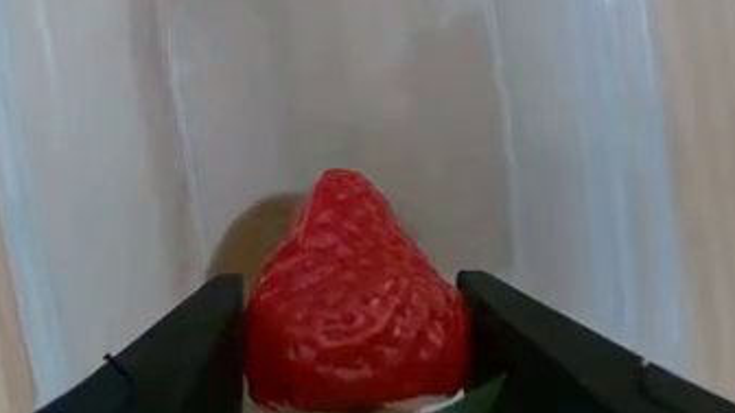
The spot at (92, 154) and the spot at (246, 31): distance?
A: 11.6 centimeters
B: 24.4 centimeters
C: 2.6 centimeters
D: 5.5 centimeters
D: 5.5 centimeters
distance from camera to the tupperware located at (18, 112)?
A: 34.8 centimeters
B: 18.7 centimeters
B: 18.7 centimeters
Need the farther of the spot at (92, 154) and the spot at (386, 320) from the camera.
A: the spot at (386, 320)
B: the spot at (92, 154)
B: the spot at (92, 154)
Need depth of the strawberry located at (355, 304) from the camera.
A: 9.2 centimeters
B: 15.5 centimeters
A: 9.2 centimeters
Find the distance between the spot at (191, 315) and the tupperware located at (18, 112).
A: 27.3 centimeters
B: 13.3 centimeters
B: 13.3 centimeters
